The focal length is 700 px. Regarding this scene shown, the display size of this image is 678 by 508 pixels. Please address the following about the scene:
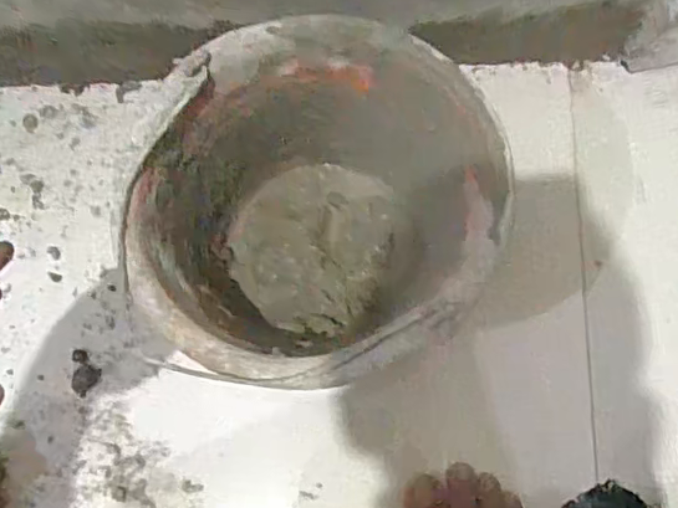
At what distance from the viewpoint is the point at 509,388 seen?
0.588 metres

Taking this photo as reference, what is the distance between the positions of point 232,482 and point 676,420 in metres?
0.366

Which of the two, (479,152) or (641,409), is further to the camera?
(641,409)

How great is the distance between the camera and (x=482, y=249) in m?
0.446

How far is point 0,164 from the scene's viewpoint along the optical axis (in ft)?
2.042

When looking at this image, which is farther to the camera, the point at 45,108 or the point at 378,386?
the point at 45,108

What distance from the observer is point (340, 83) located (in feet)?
1.688

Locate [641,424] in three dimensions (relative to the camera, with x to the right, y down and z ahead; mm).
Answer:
(249, 141, 575)

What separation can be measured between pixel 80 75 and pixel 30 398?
0.280 metres

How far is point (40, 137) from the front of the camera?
62.9 centimetres

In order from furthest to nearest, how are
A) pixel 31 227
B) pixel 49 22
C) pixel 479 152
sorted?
pixel 31 227
pixel 49 22
pixel 479 152

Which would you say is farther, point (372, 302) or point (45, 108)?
point (45, 108)

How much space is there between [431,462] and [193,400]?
0.201 meters

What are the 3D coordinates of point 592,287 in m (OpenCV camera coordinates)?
(0.218, 0.029, 0.601)

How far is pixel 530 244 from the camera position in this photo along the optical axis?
60.9cm

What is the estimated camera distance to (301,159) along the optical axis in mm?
584

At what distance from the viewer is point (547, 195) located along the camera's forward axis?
616 mm

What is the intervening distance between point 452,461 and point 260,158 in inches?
11.48

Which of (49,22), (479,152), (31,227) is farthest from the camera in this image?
(31,227)

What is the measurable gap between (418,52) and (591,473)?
360 millimetres

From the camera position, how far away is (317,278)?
1.918 feet

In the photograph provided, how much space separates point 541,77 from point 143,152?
1.219 ft

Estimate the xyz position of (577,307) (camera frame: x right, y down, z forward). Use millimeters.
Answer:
(204, 46, 599)
